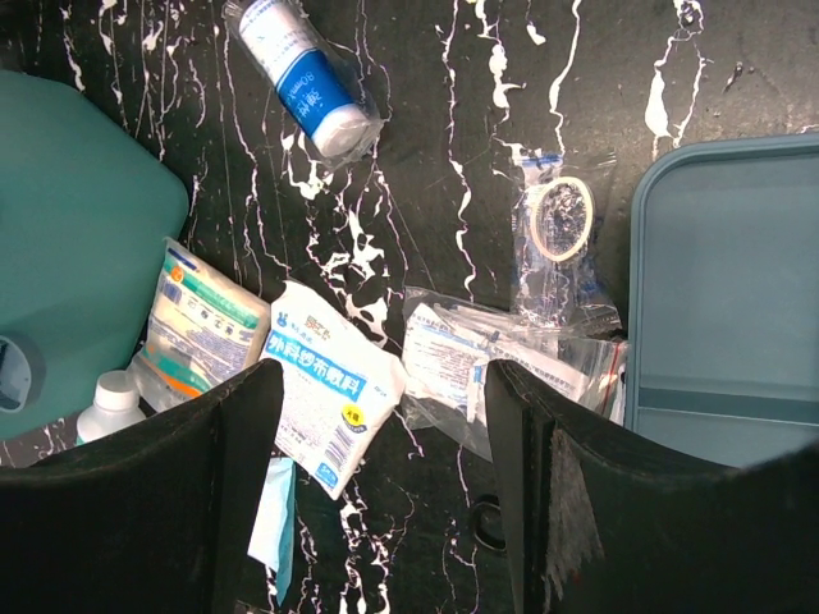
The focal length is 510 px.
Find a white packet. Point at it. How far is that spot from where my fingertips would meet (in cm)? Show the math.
Where the fingertips would meet: pixel (382, 368), depth ≈ 14.9 cm
White packet: pixel (346, 383), depth ≈ 28.2 cm
Forward = object depth - fingertip depth = 28.2 - 14.9 = 13.3 cm
Right of the fingertips ≈ -2.8 cm
Down from the fingertips ≈ 2.3 cm
Straight-line distance = √(forward² + right² + down²) = √(13.3² + (-2.8)² + 2.3²) = 13.8 cm
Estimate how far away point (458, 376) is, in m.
0.256
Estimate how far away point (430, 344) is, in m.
0.262
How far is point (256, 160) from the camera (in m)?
0.305
